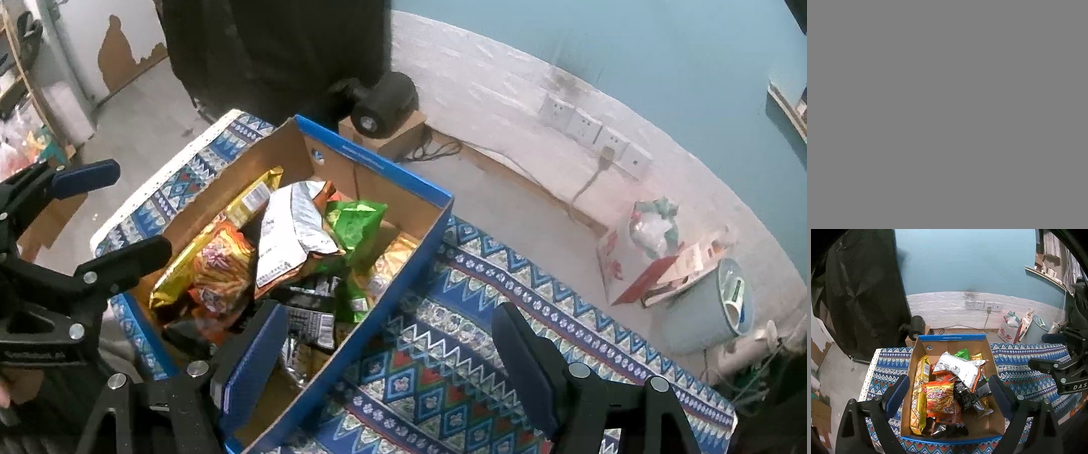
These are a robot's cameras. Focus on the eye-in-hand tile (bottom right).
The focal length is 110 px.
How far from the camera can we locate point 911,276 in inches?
26.54

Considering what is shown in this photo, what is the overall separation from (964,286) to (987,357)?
65.6 cm

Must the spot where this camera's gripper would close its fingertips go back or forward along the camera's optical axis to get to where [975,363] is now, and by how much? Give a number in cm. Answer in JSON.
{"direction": "forward", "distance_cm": 9.4}

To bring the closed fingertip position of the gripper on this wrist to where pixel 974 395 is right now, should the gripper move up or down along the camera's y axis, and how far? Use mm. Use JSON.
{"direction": "down", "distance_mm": 79}

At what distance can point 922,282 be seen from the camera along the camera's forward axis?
719mm

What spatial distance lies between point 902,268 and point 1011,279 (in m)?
0.89

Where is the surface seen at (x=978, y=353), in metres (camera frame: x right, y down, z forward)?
(0.116, 0.031, 0.399)

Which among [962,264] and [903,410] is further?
[962,264]

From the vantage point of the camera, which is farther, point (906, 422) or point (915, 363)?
point (915, 363)

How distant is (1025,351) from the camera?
1.321 feet

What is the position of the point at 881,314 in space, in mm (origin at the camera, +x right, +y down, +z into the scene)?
(-399, -187, 518)

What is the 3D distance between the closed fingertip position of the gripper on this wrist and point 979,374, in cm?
11.4

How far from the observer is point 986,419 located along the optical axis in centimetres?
25.2

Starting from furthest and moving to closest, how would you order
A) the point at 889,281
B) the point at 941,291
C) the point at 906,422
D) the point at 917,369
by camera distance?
the point at 941,291 → the point at 889,281 → the point at 917,369 → the point at 906,422

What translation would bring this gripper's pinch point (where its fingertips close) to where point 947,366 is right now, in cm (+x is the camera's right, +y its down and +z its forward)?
(-0.3, 1.4, 11.6)

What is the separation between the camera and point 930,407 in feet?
0.69

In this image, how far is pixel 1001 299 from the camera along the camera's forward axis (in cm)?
79.0

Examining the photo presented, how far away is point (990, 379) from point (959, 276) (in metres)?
0.81

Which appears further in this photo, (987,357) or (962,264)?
(962,264)

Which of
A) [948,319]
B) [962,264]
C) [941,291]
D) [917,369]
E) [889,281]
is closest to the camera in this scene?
[917,369]

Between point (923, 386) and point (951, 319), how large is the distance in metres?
0.82

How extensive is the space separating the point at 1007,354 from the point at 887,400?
1.460ft

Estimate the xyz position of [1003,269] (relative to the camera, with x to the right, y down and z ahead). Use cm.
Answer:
(42.8, -59.6, 58.4)

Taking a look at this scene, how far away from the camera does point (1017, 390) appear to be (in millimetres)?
295

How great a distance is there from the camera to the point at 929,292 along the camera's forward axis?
786 mm

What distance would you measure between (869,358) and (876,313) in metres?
0.52

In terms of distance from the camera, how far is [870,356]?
1.997 feet
